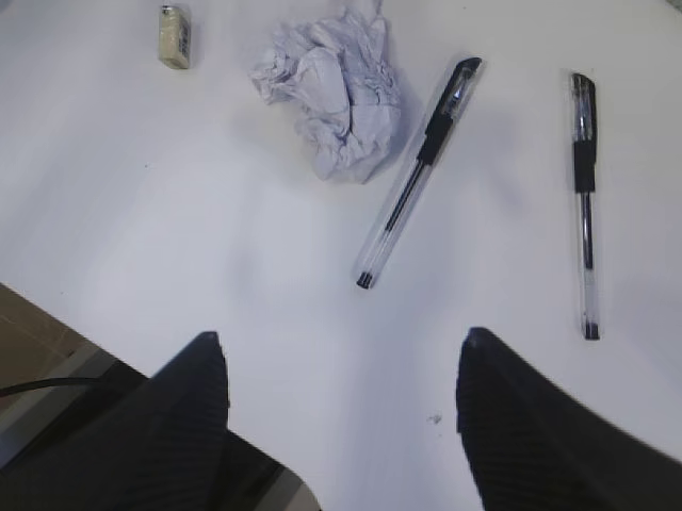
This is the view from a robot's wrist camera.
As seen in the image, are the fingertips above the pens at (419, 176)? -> No.
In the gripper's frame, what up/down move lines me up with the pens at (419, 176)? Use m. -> 0.025 m down.
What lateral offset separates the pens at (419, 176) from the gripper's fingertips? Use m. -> 0.053 m to the right.
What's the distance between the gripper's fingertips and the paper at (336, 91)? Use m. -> 0.191 m.
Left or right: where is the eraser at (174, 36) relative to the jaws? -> Left.
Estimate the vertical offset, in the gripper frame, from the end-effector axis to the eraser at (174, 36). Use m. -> 0.051 m up.
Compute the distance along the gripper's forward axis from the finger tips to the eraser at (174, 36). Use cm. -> 24.0 cm.
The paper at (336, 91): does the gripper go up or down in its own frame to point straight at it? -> Up.
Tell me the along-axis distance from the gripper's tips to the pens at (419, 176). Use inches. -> 7.9 in.
